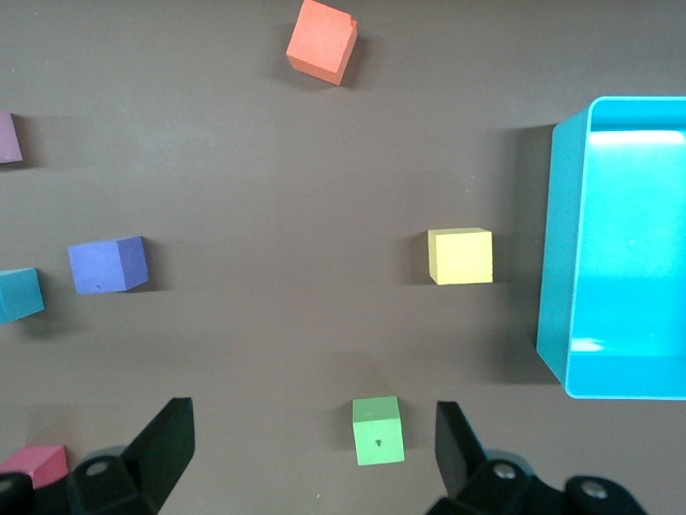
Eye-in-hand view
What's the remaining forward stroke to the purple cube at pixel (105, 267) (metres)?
around 0.339 meters
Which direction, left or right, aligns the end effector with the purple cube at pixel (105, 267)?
left
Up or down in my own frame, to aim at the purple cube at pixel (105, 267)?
up
